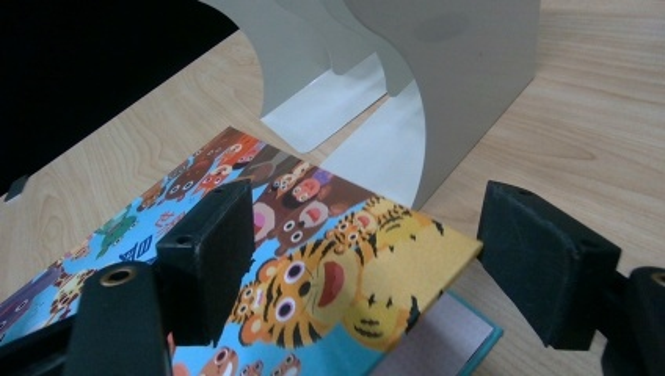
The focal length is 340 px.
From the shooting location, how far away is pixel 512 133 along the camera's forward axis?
0.201m

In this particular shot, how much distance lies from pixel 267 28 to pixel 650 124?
0.263 m

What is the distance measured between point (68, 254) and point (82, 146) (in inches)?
9.25

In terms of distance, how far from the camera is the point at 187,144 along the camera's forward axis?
1.122ft

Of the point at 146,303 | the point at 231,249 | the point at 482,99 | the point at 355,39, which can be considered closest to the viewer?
the point at 146,303

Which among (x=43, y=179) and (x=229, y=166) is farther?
(x=43, y=179)

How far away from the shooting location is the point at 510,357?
0.426 feet

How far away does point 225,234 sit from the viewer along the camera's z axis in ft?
0.267

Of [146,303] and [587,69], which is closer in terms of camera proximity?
[146,303]

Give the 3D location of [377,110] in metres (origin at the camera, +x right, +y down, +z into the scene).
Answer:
(0.035, -0.059, 0.262)

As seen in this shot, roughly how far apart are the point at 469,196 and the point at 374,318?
4.42 inches

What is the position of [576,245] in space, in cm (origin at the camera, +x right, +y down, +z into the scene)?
(4.7, 1.1, 6.5)

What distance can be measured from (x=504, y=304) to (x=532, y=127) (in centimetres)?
11.1

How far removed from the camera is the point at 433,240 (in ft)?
0.378

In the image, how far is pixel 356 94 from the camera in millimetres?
285

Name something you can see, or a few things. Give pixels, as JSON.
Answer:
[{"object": "cover", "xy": [369, 259]}]

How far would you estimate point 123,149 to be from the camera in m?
0.395

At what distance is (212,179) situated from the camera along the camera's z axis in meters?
0.261
